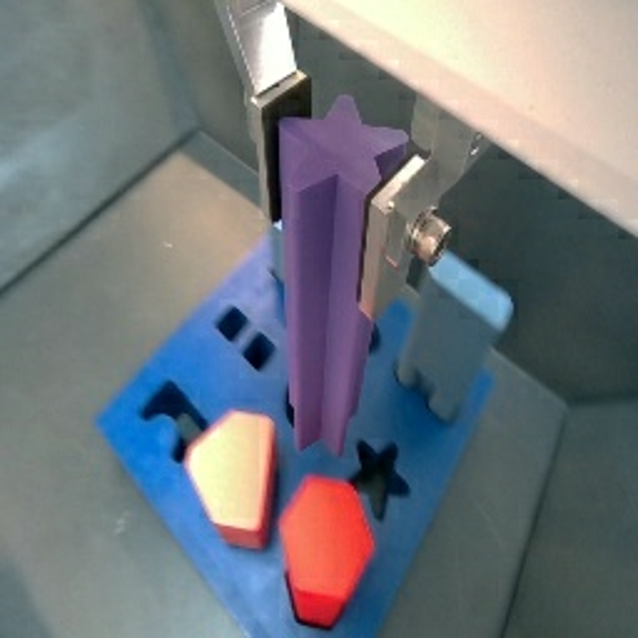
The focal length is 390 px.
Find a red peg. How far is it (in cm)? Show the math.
Location: (325, 557)
Edge pixels: (285, 556), (374, 542)
Apparent size = √((374 - 285)² + (556 - 542)²) = 90 px
Physical size ≈ 3.9 cm
Distance from the camera = focal length × physical size / apparent size = 390 × 3.9 / 90 = 16.9 cm
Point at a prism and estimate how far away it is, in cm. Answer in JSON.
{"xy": [325, 277], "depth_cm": 14.3}
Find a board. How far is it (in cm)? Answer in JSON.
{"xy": [155, 437], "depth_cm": 29.3}
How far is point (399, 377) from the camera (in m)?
0.32
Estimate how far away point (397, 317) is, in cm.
34.5
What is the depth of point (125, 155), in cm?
48.1
